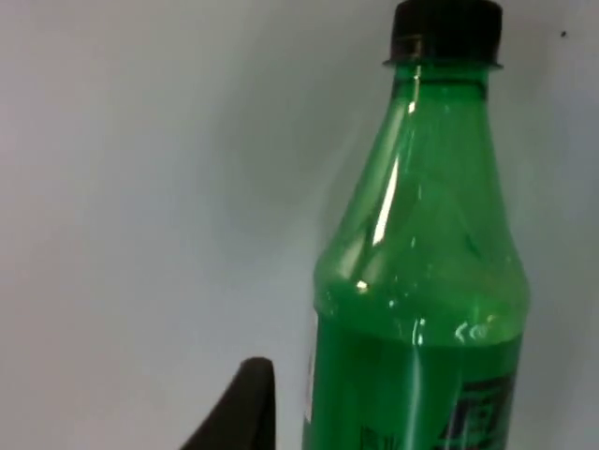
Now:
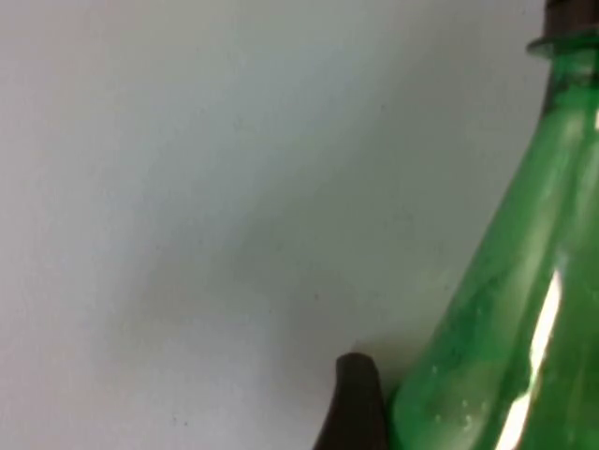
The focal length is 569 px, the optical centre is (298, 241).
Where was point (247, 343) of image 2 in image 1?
[283, 239]
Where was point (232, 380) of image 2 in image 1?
[273, 261]
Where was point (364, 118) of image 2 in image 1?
[358, 113]
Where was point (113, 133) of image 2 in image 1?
[218, 114]
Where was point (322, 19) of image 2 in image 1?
[338, 57]
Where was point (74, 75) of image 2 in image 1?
[200, 80]
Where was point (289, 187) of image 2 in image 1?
[314, 150]
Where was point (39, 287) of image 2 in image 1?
[168, 199]
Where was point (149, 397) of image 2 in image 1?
[224, 268]
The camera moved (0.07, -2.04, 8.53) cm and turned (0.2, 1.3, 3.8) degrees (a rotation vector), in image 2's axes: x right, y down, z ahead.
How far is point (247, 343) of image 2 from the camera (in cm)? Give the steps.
Match in image 1: (283, 239)
Lens distortion: small
With the camera's turn undone = (283, 239) rotated by (-0.2, -1.3, -3.8) degrees = (270, 242)
Parallax in y = 242 - 343 = -101 px
Pixels from centre = 242 - 241 = 1 px
Depth = (focal length * move down - pixels from centre * move ahead) / parallax = (569 * (-2.04) - 1 * 8.53) / (-101) = (-1160.76 - 8.53) / (-101) = -1169.29 / (-101) = 11.6 cm
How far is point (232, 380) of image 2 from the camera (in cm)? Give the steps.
Match in image 1: (273, 261)
Lens distortion: small
With the camera's turn undone = (273, 261) rotated by (-0.2, -1.3, -3.8) degrees = (262, 265)
Parallax in y = 265 - 380 = -115 px
Pixels from centre = 265 - 241 = 24 px
Depth = (focal length * move down - pixels from centre * move ahead) / parallax = (569 * (-2.04) - 24 * 8.53) / (-115) = (-1160.76 - 204.72) / (-115) = -1365.48 / (-115) = 11.9 cm
